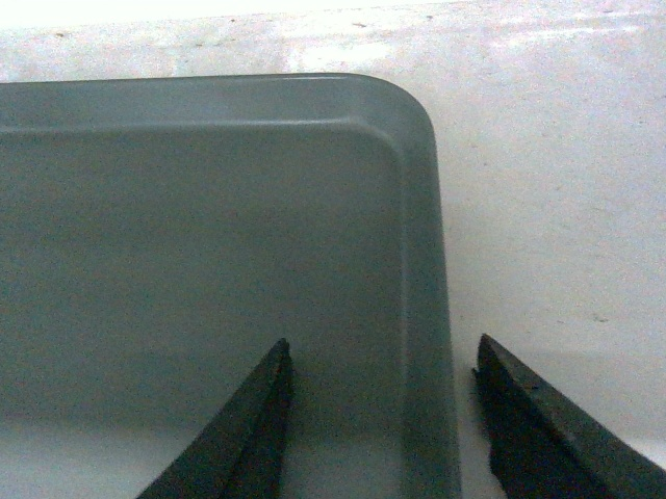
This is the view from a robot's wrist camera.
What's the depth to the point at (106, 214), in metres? 0.139 m
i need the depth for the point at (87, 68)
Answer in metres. 0.207 m
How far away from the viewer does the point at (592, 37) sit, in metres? 0.182 m
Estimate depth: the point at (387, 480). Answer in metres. 0.086 m
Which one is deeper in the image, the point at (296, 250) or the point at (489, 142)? the point at (489, 142)
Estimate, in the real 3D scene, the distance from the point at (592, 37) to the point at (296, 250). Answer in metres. 0.167 m
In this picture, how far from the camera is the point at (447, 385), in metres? 0.089 m
